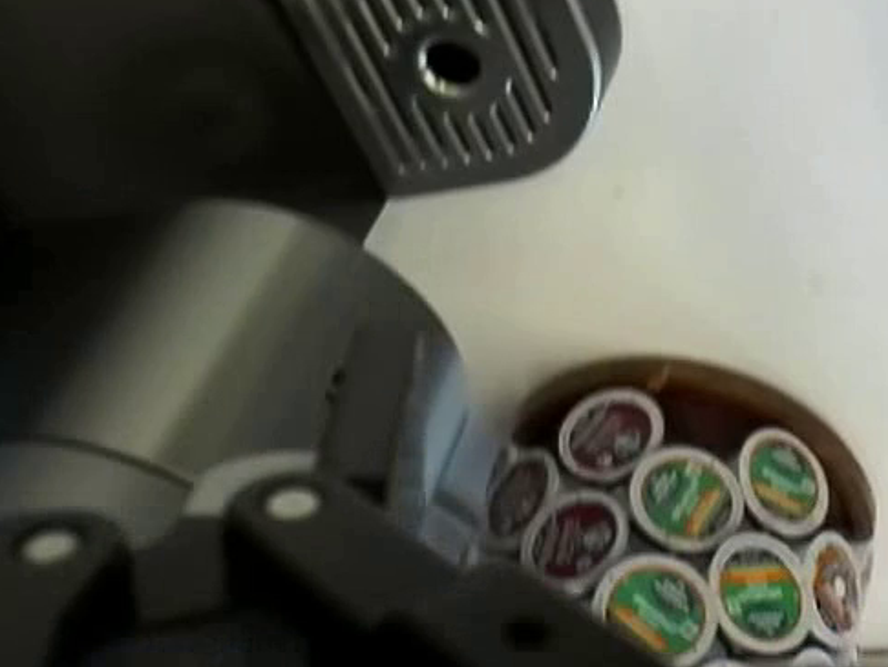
In reality, the lid located at [682, 487] is 4.9 cm wide.
